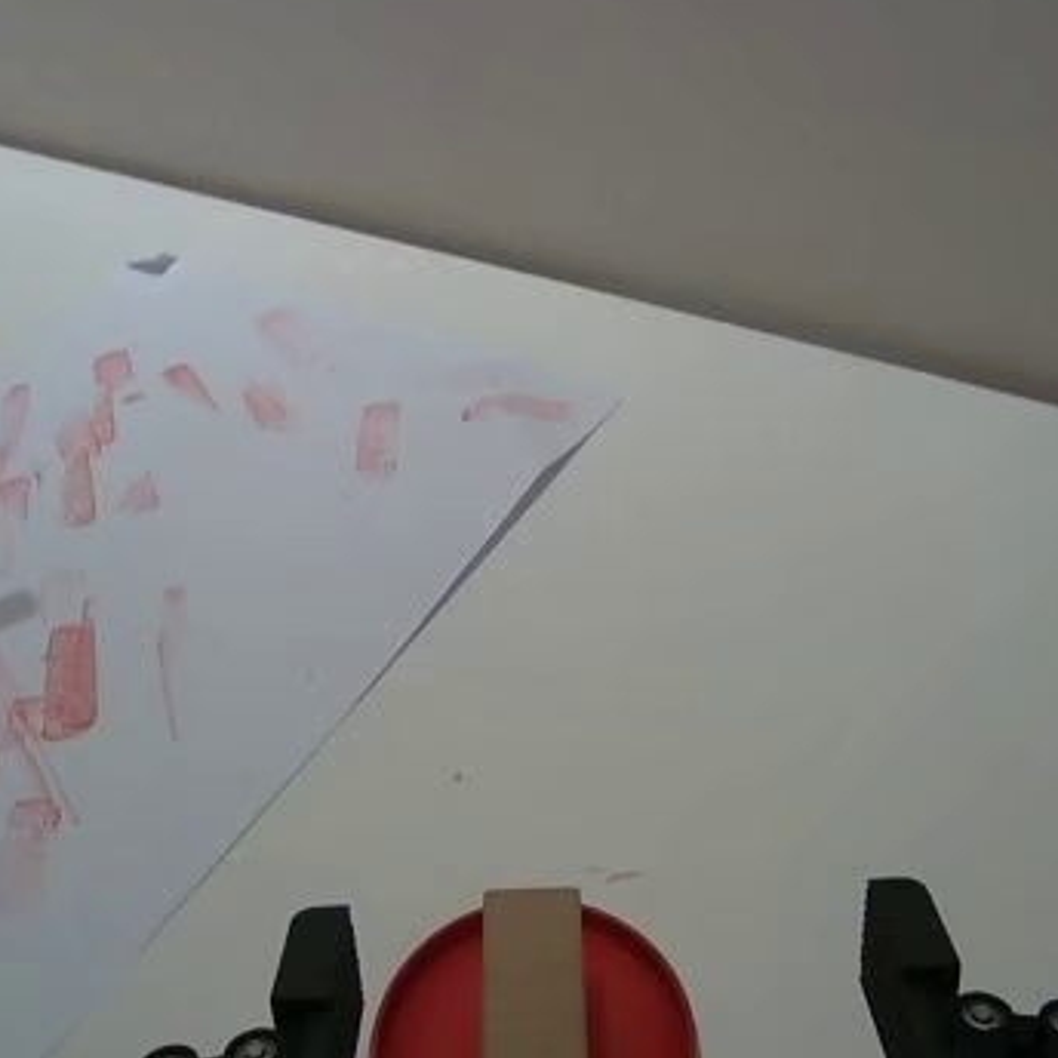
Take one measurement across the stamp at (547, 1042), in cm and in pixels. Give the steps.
Actual span ≈ 1.8 cm
Opposite edges: (481, 1042), (588, 1042)
Span in the image = 588 − 481 = 107 px
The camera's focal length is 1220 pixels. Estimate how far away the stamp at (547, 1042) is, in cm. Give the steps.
Distance from the camera = focal length × actual span ÷ span in the image = 1220 × 1.8 ÷ 107 = 20.5 cm
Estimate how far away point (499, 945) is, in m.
0.220
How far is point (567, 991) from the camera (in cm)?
21.2
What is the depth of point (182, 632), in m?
0.340
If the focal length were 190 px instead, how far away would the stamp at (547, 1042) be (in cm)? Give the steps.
Distance from the camera = focal length × actual span ÷ span in the image = 190 × 1.8 ÷ 107 = 3.2 cm
